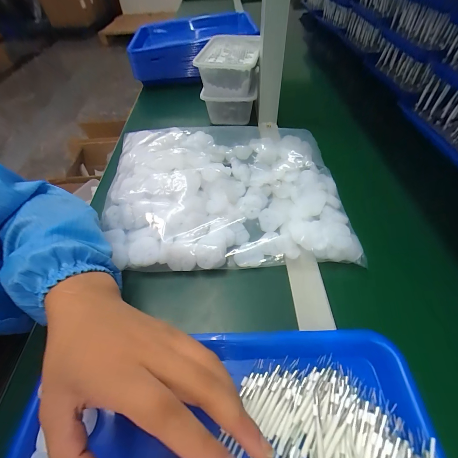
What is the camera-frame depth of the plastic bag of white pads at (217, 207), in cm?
38.0
